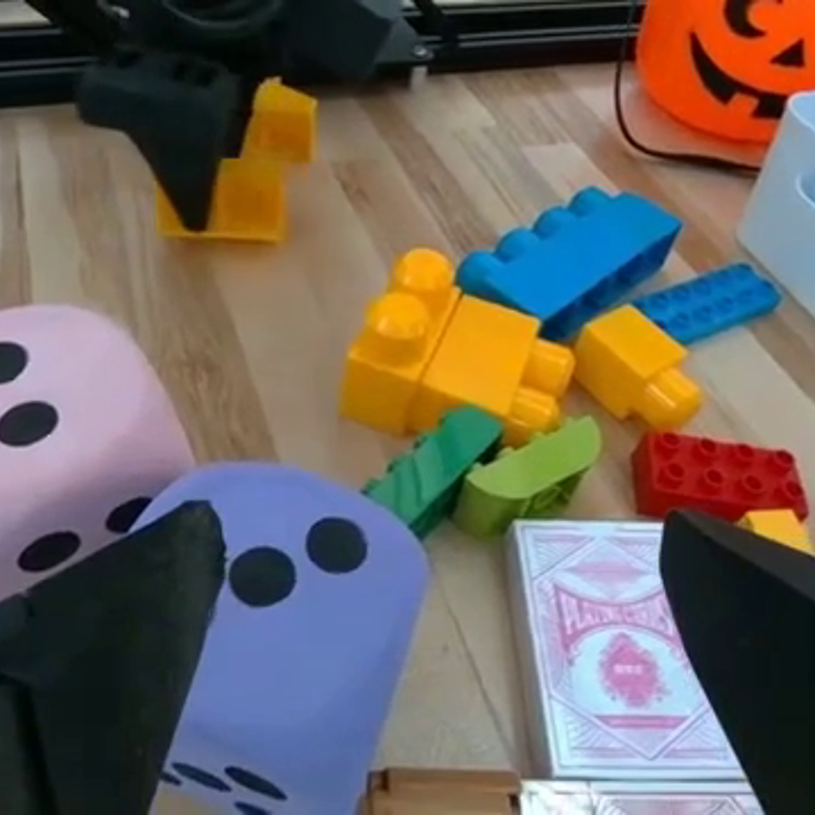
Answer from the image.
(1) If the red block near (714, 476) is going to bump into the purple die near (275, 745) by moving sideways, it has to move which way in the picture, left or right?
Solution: left
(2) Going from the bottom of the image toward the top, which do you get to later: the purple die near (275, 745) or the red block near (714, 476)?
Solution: the red block
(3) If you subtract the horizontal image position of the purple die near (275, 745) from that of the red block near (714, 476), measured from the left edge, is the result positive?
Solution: yes
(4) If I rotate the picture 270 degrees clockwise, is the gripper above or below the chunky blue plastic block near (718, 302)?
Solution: below
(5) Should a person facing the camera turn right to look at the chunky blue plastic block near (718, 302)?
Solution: no
